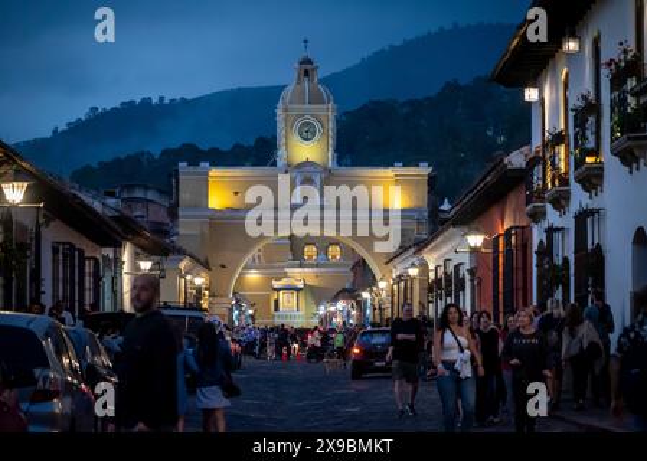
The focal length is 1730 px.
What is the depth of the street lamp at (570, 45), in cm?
2958.6
